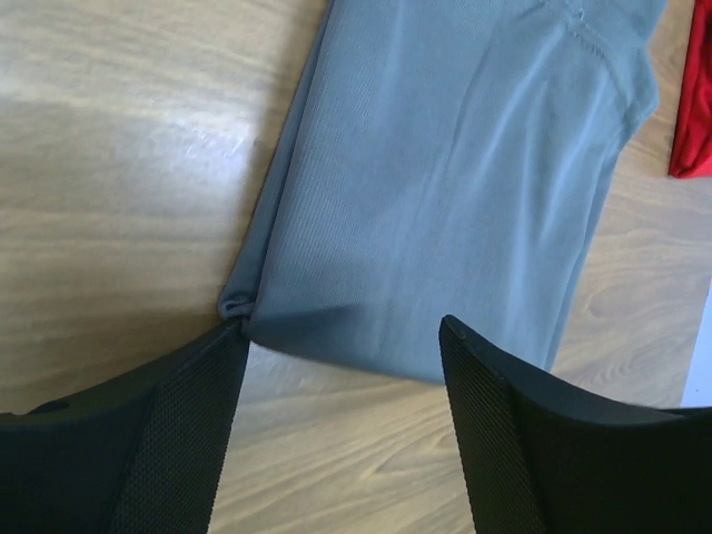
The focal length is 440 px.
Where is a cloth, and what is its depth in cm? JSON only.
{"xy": [691, 160], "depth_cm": 37.3}
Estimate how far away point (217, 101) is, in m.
0.134
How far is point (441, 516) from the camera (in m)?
0.259
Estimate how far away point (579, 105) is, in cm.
23.9
